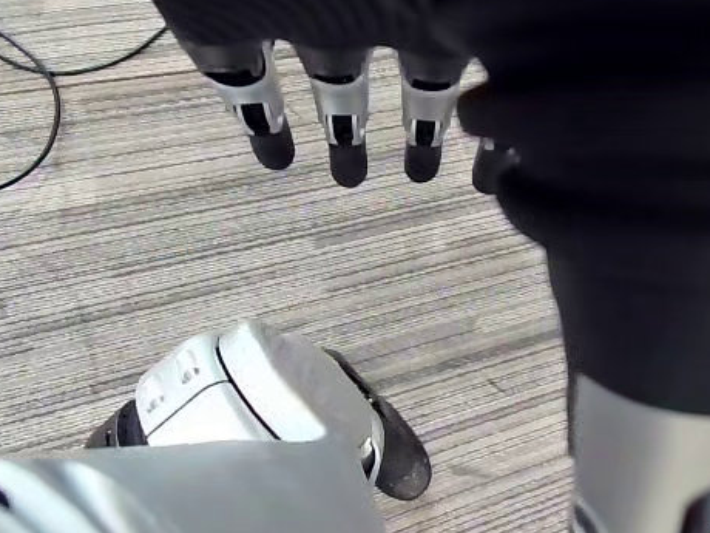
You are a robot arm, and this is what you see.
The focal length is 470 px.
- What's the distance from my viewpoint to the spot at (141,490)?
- Somewhere near 124 mm.
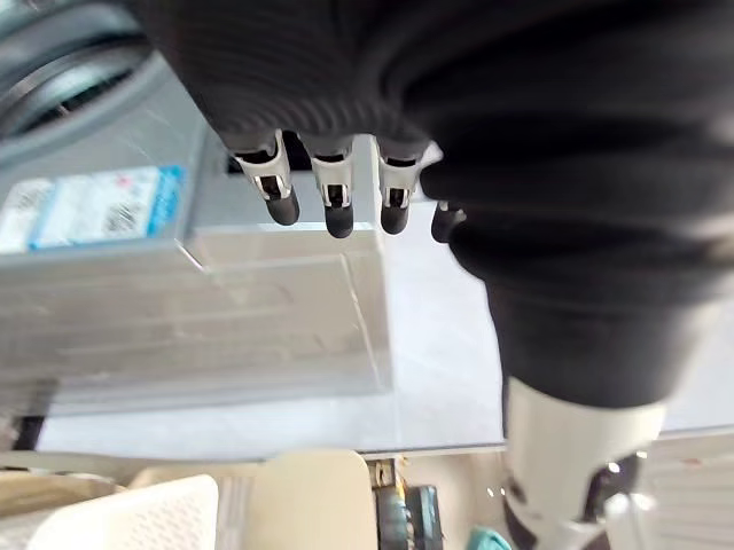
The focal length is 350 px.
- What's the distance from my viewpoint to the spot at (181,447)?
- Somewhere near 649 mm.
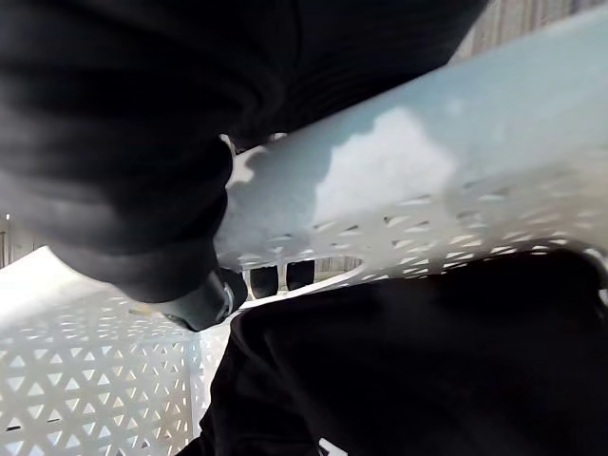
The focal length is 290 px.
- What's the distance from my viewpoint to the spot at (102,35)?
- Somewhere near 31 mm.
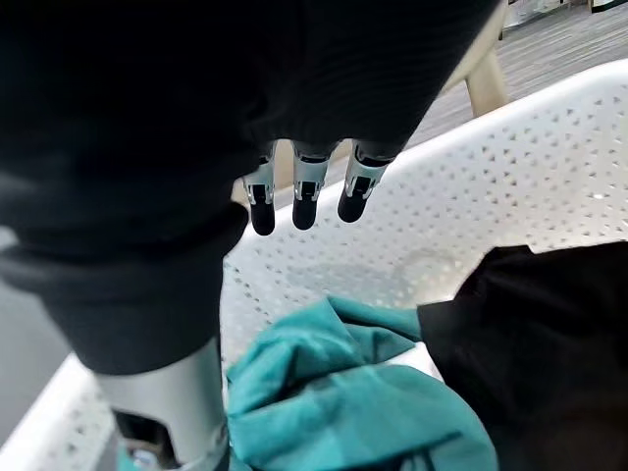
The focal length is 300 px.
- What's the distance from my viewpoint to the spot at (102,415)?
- Somewhere near 165 mm.
